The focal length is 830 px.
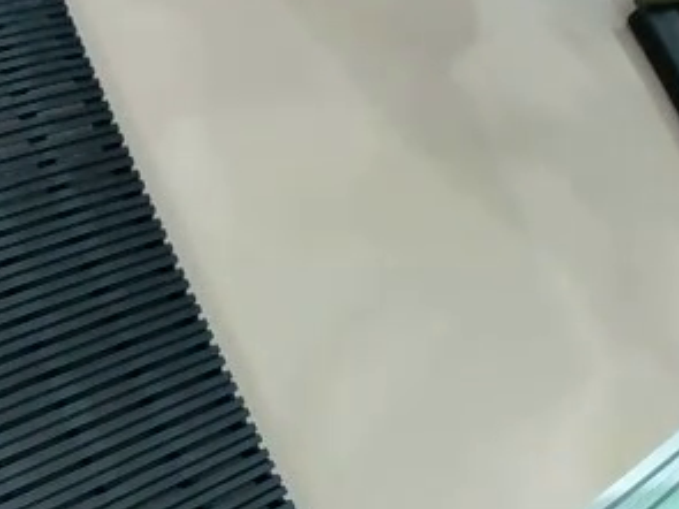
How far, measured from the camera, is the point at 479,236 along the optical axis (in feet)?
1.985

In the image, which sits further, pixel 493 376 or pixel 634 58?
pixel 634 58

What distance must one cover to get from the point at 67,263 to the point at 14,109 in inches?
3.73

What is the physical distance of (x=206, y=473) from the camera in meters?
0.416

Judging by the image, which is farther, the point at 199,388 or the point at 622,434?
the point at 622,434

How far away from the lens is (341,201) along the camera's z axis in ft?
1.816

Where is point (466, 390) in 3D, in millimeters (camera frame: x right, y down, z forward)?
(85, 90, 550)

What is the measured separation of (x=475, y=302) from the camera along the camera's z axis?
1.902 ft

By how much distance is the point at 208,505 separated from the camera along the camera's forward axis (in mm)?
410

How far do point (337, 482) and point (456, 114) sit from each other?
306 millimetres

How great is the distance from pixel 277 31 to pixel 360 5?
85 millimetres

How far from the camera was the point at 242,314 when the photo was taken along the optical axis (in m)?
0.488

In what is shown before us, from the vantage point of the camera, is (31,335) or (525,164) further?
(525,164)

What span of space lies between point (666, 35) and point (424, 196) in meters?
0.430

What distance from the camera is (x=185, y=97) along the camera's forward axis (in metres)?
0.520

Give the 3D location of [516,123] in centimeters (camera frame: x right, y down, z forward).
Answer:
(14.4, -11.0, 67.2)

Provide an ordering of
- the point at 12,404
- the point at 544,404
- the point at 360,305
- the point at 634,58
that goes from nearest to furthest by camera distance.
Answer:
the point at 12,404 < the point at 360,305 < the point at 544,404 < the point at 634,58

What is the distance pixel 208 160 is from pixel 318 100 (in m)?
0.103

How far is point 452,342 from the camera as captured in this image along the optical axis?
1.832 feet

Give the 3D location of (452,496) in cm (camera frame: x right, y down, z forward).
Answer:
(7.2, 15.4, 51.5)

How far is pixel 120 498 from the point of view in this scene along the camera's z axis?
0.390 metres

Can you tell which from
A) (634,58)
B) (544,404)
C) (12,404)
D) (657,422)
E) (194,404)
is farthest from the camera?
(634,58)

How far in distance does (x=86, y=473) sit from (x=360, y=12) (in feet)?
1.321
